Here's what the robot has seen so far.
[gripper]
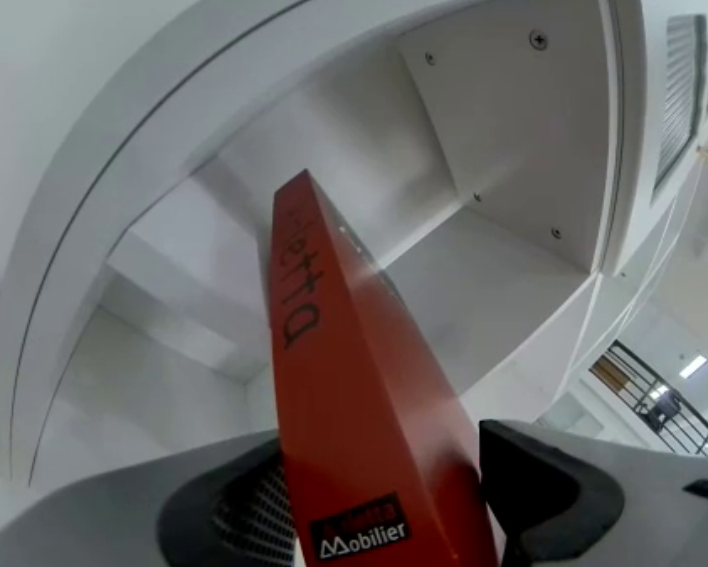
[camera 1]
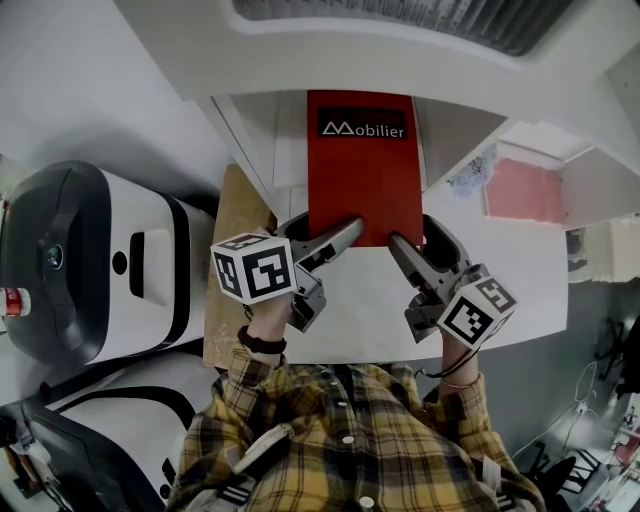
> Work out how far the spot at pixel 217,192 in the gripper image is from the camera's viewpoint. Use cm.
about 26.9 cm
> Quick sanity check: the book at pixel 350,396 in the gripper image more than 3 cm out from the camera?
yep
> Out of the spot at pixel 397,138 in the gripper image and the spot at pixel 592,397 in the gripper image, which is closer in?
the spot at pixel 397,138 in the gripper image
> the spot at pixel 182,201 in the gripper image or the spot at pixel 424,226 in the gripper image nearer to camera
the spot at pixel 182,201 in the gripper image
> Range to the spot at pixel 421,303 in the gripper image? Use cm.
about 30.5 cm
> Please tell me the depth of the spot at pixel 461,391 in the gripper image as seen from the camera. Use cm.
about 21.4 cm
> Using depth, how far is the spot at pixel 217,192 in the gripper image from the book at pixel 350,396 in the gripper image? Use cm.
about 28.7 cm
